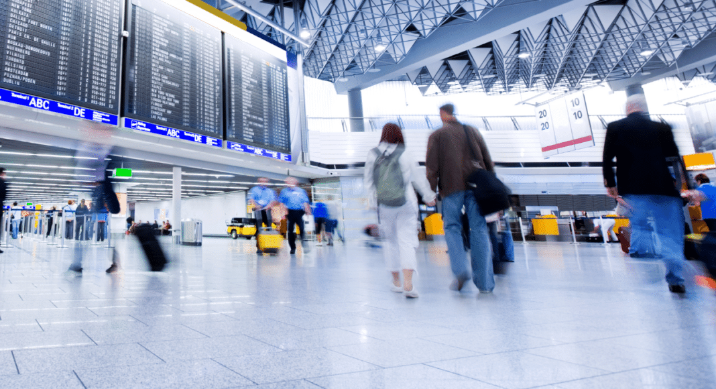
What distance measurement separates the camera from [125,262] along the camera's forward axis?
693 centimetres

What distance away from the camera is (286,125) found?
13.4 meters

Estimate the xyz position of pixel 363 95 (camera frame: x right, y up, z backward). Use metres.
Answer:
(0.42, 7.27, -29.47)

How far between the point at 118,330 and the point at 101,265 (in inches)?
197

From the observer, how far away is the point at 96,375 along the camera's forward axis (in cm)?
142

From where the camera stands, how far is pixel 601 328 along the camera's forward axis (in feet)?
6.63

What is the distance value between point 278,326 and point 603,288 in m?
2.76

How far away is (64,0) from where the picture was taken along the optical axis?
27.5 feet

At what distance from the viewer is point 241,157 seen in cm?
1508

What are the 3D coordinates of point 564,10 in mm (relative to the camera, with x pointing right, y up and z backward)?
(7880, 7012, -15281)

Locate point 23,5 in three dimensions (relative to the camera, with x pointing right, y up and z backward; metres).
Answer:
(-6.43, 3.64, -7.70)

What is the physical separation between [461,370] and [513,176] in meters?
25.2

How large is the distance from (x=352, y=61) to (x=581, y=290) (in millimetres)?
20831

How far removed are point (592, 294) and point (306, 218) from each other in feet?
56.2

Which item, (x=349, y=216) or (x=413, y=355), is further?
(x=349, y=216)

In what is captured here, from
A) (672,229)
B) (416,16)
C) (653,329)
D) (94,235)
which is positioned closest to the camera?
(653,329)

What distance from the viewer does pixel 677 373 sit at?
1339 mm

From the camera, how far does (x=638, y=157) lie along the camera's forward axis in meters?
3.14

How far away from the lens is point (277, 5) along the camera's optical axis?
18047 millimetres

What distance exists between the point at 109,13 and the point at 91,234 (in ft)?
20.6

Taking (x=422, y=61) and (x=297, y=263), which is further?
(x=422, y=61)

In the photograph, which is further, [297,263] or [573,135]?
[573,135]

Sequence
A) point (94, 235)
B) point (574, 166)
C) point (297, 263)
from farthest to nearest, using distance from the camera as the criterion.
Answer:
point (574, 166) > point (94, 235) > point (297, 263)
